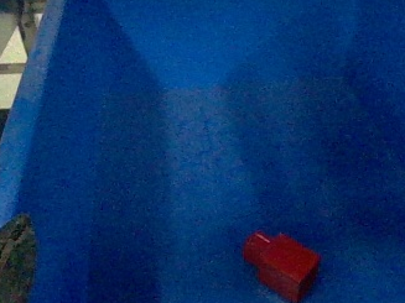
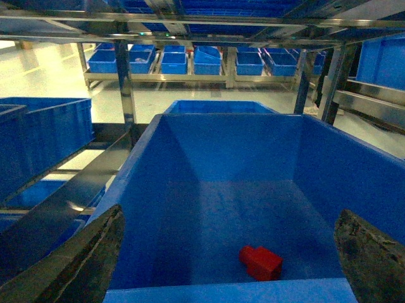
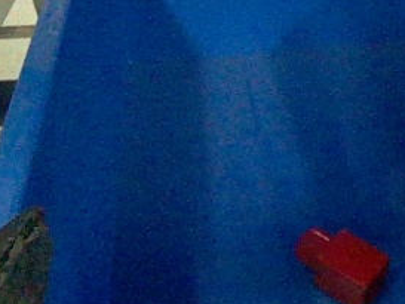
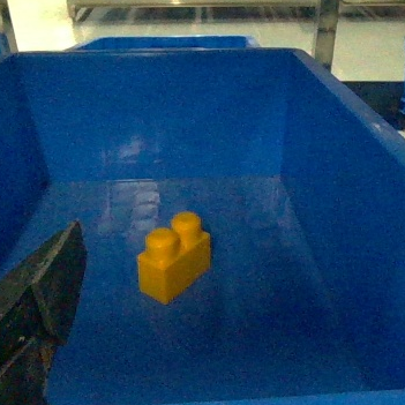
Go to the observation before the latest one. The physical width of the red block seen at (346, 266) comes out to 2 in.
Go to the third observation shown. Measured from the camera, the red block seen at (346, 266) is 15 in away.
